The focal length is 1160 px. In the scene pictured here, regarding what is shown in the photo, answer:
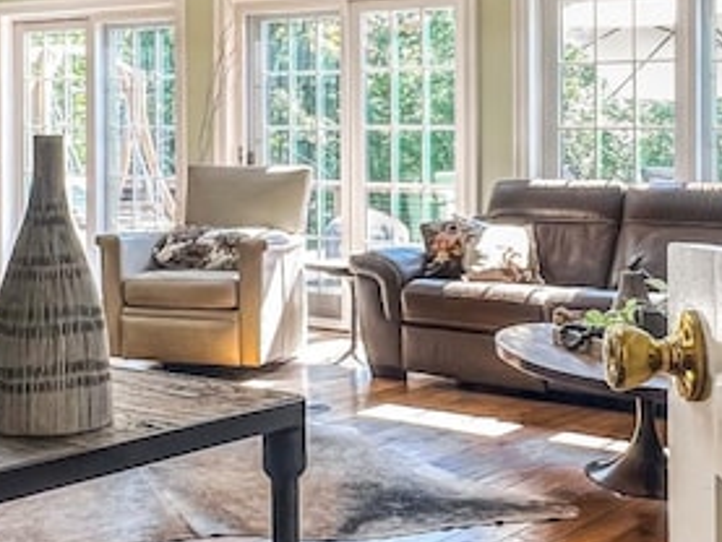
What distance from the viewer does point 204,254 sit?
6032mm

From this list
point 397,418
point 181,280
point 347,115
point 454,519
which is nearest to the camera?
point 454,519

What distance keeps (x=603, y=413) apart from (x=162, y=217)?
401 cm

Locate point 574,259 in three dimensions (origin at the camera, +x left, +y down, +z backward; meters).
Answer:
(-1.03, -0.06, -5.50)

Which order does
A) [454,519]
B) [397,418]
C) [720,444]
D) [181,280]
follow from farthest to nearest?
1. [181,280]
2. [397,418]
3. [454,519]
4. [720,444]

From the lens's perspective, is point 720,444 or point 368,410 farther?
point 368,410

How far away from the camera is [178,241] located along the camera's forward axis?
20.2 feet

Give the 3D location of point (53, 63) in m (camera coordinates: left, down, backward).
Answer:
(2.12, -1.44, -8.38)

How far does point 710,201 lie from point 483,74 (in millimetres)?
1698

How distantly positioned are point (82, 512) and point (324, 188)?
3.87 metres

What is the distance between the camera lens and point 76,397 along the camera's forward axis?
45.3 inches

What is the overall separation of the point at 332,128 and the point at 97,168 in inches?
76.5

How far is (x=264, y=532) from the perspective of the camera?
3.31 m

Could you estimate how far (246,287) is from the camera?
18.8 ft

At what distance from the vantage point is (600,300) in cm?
486

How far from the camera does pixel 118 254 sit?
597 centimetres

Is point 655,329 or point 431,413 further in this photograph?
point 431,413

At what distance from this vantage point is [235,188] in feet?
21.2

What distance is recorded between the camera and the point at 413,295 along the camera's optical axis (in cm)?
546

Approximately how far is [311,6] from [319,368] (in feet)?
7.81

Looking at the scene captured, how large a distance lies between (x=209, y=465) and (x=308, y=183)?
2605 millimetres

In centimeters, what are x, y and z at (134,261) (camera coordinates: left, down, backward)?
(113, -5, -605)

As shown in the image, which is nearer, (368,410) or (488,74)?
(368,410)
